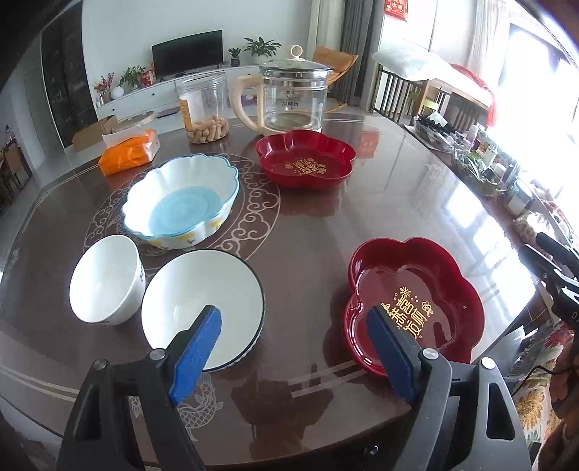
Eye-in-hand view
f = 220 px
### At which pixel can you see the brown table, and how far away, in inches? Not visible? Then just say "n/a".
(318,232), 11.8in

### Depth reading at the small white bowl? Give it in inches. Not visible? Then just say "n/a".
8.1

### Calculate the distance from the spot at pixel (317,174) to the spot at pixel (147,255). Give it in inches.
11.9

### The orange tissue pack nearer to the lens than the spot at pixel (261,293)? Return a boolean. Not visible? Then just say "n/a".
False.

### how far away is the spot at pixel (332,363) from the camera in this shot
Give it in inches.
7.8

### Do you see a plastic jar anywhere? Return a boolean.
True

